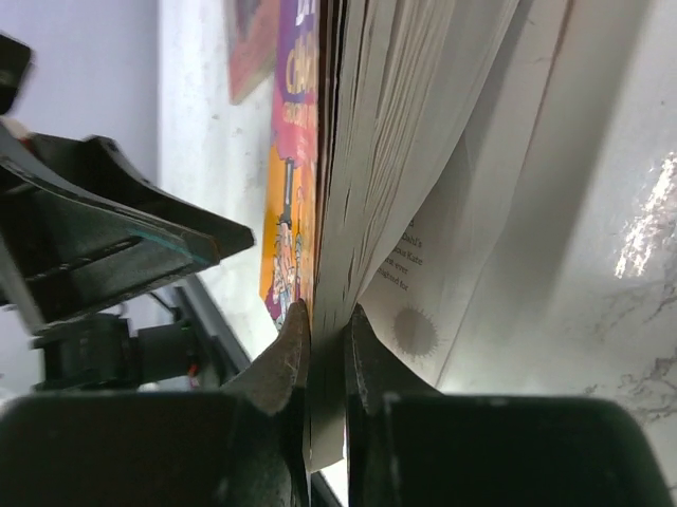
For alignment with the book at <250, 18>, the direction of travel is left.
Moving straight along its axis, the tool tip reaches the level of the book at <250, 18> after 25 cm.
